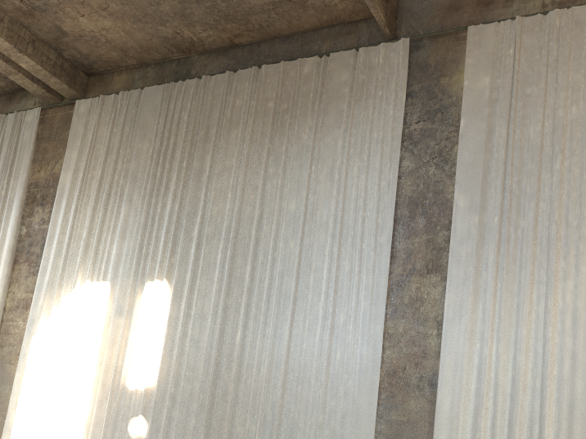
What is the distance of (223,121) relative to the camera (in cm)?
1399

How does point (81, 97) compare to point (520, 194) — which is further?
point (81, 97)

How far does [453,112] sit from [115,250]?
682cm

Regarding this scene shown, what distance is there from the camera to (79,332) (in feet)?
45.0

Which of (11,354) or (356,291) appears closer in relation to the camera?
(356,291)

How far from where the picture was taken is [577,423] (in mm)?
9246

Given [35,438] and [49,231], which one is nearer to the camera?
[35,438]

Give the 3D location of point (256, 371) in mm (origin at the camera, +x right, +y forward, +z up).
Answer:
(-597, 11626, -2499)

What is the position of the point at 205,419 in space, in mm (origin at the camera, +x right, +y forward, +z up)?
(-1450, 11674, -3334)

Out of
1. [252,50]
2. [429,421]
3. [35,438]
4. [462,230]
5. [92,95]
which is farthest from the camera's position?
[92,95]

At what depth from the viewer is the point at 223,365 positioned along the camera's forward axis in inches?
474

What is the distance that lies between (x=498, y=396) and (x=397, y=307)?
2097 millimetres

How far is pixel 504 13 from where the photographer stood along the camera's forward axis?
40.1 feet

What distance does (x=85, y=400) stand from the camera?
13.0 meters

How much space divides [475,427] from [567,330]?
180 cm

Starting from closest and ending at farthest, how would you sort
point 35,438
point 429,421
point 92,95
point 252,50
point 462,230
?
1. point 429,421
2. point 462,230
3. point 35,438
4. point 252,50
5. point 92,95

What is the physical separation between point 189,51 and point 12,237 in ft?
18.3

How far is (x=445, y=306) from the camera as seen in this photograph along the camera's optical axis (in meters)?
10.6

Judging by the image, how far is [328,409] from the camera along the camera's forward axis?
35.7 ft

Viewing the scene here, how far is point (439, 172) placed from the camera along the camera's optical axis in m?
11.7

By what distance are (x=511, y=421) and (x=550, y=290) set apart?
1878 millimetres

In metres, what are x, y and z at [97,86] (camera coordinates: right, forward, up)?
(-4.37, 16.29, 2.96)

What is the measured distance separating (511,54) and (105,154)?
26.8 ft
